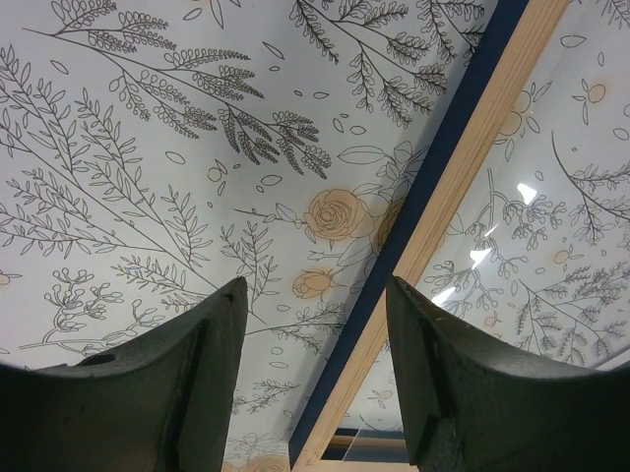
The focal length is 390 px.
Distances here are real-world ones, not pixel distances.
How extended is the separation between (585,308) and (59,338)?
0.989 ft

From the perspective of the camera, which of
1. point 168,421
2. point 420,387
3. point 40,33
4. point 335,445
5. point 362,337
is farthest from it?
point 335,445

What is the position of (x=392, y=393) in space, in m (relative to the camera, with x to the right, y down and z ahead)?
(0.047, 0.103, 0.251)

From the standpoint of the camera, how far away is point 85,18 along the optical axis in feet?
0.415

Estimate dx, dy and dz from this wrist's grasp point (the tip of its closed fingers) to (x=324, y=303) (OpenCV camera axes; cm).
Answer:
(0.4, 1.5, 5.5)

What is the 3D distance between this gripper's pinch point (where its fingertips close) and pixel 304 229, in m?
0.039

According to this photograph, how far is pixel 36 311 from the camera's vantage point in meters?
0.176

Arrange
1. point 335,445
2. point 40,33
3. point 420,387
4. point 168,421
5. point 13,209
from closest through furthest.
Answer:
point 168,421 < point 420,387 < point 40,33 < point 13,209 < point 335,445

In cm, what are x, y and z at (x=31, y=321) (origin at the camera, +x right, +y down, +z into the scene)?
(-13.5, 3.9, 17.8)

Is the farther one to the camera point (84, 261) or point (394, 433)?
point (394, 433)

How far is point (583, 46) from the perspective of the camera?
161 mm

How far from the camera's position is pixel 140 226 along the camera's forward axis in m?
0.165

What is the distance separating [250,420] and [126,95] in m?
0.196

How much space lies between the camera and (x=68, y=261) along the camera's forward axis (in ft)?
0.548

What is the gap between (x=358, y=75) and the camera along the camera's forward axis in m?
0.151

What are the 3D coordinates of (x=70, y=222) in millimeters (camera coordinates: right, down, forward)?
(-104, -6, 159)

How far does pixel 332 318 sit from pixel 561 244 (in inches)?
5.28

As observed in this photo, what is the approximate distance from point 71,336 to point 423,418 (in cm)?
17.3

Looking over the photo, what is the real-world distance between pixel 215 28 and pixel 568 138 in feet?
0.536

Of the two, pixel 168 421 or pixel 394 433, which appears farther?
pixel 394 433

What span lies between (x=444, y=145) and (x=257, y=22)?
88 mm

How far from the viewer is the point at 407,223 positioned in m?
0.176

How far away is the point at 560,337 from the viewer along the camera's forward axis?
254 mm

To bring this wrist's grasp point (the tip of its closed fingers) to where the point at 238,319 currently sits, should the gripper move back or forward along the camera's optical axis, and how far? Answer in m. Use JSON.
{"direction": "back", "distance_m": 0.018}

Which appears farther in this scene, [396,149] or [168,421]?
[396,149]

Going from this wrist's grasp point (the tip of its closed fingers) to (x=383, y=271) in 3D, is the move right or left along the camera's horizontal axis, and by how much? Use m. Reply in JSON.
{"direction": "right", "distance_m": 0.033}

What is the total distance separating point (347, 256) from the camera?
0.192 meters
